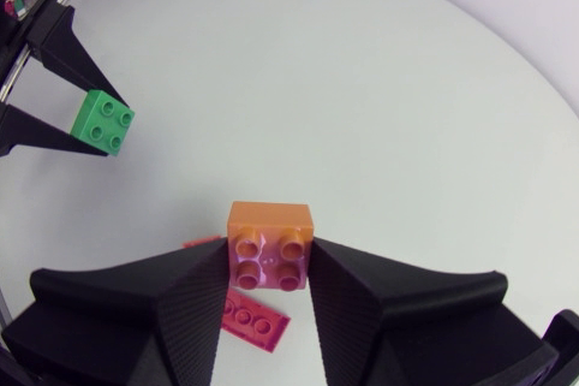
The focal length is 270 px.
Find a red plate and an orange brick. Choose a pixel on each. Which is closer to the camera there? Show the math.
Red plate: pixel (251, 321), depth ≈ 18.1 cm
Orange brick: pixel (270, 244), depth ≈ 9.9 cm
Depths: 9.9 < 18.1
Closer to the camera: orange brick
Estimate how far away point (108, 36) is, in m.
0.351
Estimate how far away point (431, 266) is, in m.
0.200
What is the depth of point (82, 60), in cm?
12.4
